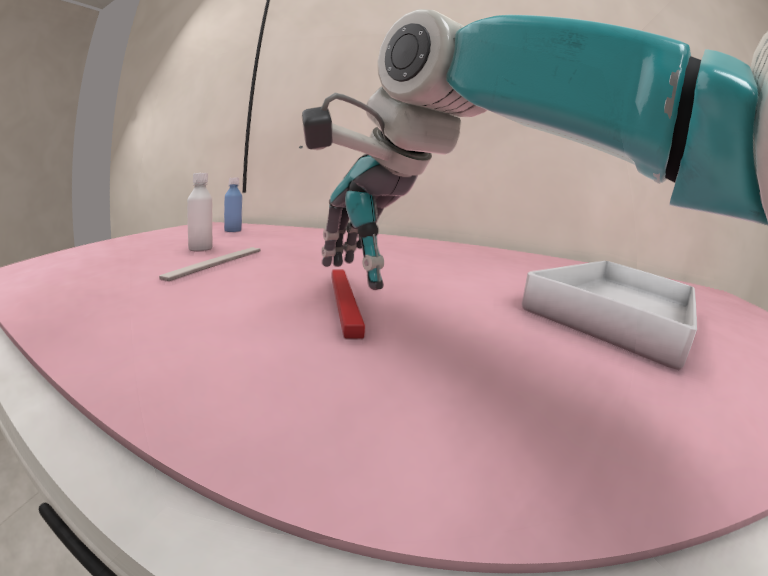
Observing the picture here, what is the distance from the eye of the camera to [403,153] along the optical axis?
0.187m

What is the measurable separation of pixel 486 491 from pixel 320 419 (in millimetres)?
80

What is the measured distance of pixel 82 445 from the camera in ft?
0.300

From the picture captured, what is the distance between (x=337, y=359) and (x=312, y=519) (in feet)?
0.373

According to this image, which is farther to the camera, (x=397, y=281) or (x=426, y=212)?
(x=426, y=212)

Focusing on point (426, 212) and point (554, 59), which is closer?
point (554, 59)

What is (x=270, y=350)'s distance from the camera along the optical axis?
197 mm

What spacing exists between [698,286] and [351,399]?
40.21 inches

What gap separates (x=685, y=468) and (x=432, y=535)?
5.27 inches

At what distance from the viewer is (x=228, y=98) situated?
2.905 feet

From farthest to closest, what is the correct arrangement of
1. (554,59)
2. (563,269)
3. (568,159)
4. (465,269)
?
(568,159) > (465,269) > (563,269) > (554,59)

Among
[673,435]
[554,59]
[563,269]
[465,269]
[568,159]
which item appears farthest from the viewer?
[568,159]

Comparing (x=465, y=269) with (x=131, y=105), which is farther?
(x=131, y=105)

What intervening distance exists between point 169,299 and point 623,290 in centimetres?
61.8

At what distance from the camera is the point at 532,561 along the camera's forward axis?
0.069m

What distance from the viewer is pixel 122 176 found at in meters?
1.072

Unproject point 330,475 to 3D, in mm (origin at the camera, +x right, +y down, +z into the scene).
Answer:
(-20, 71, 107)

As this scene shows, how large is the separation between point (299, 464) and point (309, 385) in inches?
2.26

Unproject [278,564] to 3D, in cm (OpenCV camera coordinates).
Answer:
(-3.4, 8.8, 7.3)

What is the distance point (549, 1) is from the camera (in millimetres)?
599

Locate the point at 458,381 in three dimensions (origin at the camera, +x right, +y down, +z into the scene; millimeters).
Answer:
(43, 55, 180)

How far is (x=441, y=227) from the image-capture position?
34.07 inches

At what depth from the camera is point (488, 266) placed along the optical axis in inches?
20.55
